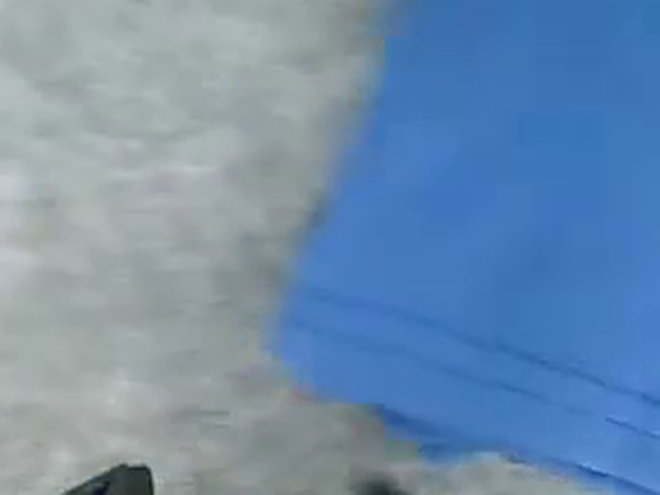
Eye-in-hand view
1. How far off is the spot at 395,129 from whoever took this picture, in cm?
21.7 centimetres or so.
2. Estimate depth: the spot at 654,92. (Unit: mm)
Roughly 218 millimetres from the viewpoint.
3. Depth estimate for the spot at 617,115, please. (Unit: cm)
That's 21.8 centimetres.
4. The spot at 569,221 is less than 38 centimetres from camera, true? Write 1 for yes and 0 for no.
1
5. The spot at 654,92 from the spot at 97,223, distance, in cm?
11.8 centimetres or so.
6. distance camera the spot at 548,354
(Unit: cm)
22.2 centimetres.
